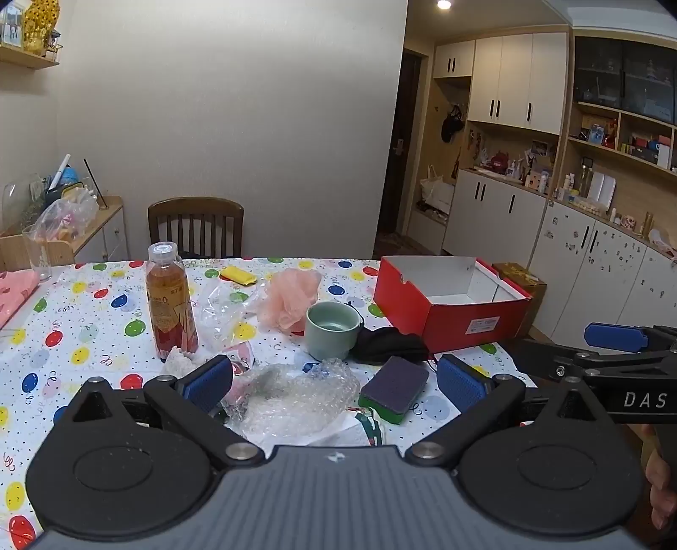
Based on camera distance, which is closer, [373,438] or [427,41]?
[373,438]

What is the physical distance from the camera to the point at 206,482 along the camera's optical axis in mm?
46

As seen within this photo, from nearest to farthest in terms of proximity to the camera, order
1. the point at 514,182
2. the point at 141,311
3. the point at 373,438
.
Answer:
the point at 373,438 < the point at 141,311 < the point at 514,182

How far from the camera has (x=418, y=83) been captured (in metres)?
2.901

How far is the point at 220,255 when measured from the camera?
1416mm

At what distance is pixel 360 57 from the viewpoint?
1.247 meters

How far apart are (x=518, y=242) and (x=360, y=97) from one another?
5.197 ft

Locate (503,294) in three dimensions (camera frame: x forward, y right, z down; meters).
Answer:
(0.676, 0.398, 0.027)

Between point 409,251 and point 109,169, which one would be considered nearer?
point 109,169

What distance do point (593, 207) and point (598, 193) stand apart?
0.201m

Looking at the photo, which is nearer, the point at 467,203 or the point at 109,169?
the point at 109,169

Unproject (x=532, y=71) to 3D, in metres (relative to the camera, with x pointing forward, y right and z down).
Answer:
(1.644, 1.497, -1.604)

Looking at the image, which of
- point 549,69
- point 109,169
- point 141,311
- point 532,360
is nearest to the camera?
point 532,360

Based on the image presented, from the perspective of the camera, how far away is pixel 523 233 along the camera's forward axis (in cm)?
203.8

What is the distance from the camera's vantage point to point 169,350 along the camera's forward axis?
44.3 cm

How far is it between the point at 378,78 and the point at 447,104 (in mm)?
2132

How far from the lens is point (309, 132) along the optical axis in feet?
4.462

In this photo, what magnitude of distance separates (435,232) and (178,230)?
2.497 m

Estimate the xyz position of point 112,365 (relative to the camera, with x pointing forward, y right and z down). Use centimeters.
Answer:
(41.5, -36.8, 13.6)

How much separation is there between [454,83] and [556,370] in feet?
11.469

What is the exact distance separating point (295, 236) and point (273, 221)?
143mm

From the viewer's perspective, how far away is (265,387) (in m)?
0.378

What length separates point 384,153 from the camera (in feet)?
5.020
